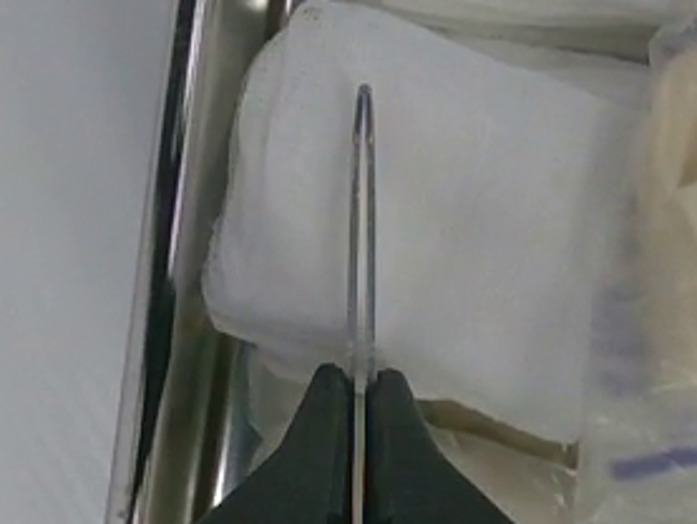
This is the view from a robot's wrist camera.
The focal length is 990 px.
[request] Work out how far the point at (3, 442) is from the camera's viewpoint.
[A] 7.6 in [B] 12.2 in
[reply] [A]
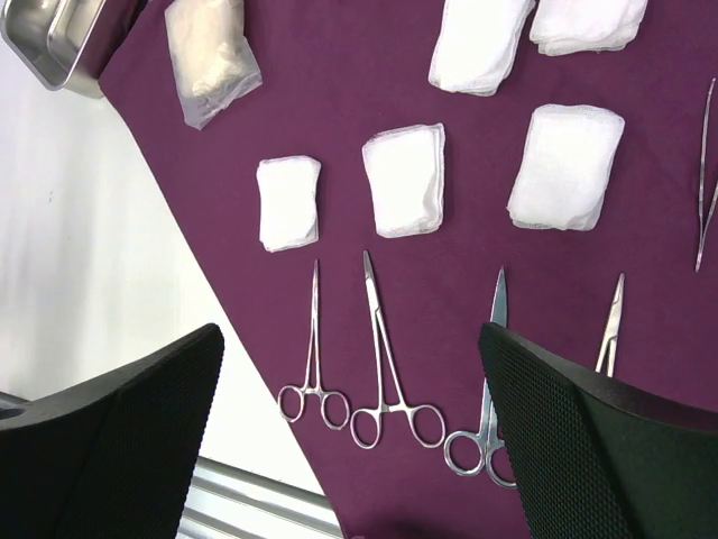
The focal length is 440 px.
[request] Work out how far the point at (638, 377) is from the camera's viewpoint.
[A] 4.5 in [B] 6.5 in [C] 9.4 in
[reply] [C]
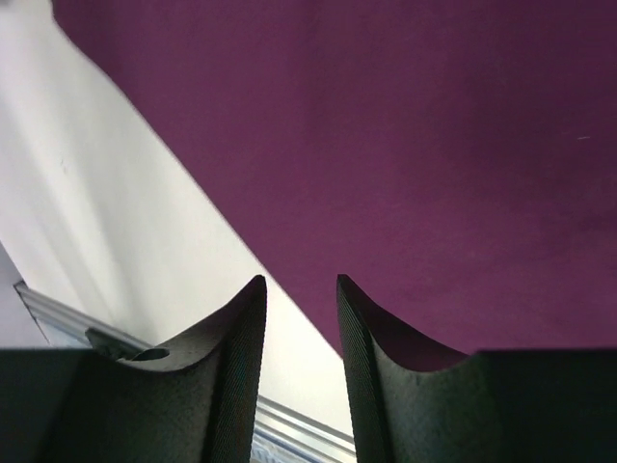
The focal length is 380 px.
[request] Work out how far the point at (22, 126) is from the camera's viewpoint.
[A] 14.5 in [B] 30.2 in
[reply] [A]
